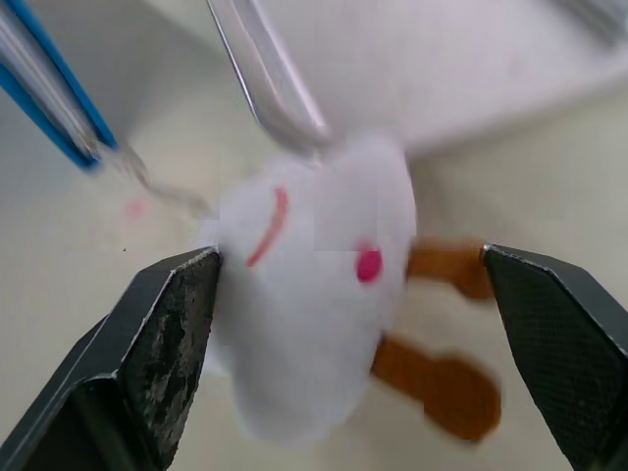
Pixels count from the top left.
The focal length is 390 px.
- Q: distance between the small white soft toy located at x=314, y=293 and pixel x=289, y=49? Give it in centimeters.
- Approx. 14.4cm
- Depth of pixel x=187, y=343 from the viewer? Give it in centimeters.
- Approx. 7.6cm
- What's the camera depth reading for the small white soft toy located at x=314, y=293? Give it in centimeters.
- Approx. 9.2cm
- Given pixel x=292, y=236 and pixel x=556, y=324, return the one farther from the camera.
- Pixel x=292, y=236
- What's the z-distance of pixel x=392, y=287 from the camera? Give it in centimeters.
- Approx. 9.5cm
